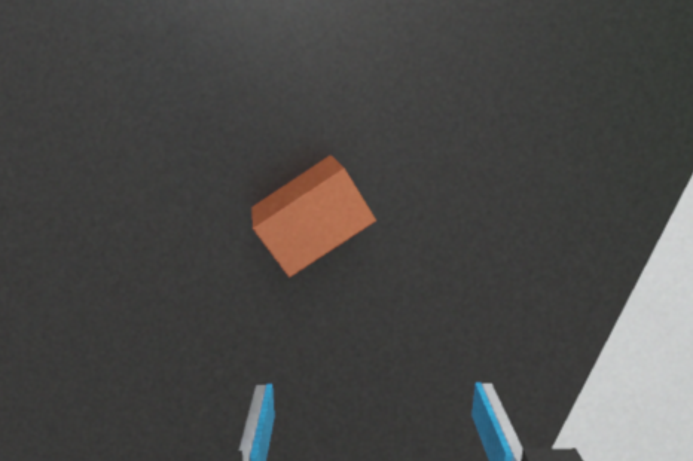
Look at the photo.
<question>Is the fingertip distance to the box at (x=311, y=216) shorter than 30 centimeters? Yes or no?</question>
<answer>Yes.</answer>
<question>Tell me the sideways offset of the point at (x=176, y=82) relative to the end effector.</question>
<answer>11.4 centimeters left, approximately.</answer>
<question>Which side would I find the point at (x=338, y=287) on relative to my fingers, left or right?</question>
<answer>The point at (x=338, y=287)? left.</answer>
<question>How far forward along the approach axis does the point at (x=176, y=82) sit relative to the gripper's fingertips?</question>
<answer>20.4 centimeters more.</answer>
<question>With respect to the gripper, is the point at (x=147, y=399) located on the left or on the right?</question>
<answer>The point at (x=147, y=399)? left.</answer>
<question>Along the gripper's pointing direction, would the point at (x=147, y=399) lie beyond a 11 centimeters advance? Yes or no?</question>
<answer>Yes.</answer>
